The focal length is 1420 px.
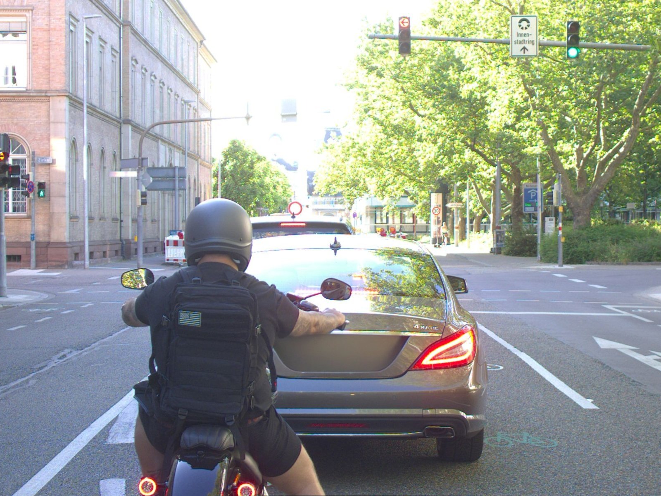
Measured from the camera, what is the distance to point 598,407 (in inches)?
466

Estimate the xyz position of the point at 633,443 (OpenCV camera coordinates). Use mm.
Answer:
(2131, 1366, 9955)

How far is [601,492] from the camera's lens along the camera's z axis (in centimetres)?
822

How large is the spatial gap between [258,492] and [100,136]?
44.6 meters

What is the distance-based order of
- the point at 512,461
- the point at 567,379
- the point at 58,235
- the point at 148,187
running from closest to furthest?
the point at 512,461
the point at 567,379
the point at 58,235
the point at 148,187

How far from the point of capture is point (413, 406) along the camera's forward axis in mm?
7863

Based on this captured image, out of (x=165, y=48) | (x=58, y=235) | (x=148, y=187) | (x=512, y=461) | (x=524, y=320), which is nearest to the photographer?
(x=512, y=461)

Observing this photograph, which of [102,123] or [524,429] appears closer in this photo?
[524,429]

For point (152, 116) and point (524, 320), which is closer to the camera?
point (524, 320)

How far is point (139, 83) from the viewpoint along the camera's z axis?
60.8 m

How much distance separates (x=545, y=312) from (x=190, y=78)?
186 feet

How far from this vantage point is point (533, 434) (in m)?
10.3

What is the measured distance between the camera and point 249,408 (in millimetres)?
4973

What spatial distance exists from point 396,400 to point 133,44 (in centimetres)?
5427

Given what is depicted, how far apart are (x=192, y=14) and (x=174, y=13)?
6416 millimetres

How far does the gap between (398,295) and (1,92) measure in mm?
41824

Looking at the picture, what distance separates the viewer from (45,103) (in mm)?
48383

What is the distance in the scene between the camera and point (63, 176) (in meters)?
48.4

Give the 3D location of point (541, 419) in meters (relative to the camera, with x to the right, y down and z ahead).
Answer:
(1.67, 1.34, 11.15)

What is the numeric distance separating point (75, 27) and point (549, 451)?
4110cm

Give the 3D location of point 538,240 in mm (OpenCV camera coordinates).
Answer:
(10534, -364, 71486)

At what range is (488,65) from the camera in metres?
58.8

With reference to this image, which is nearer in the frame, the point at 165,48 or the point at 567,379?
the point at 567,379
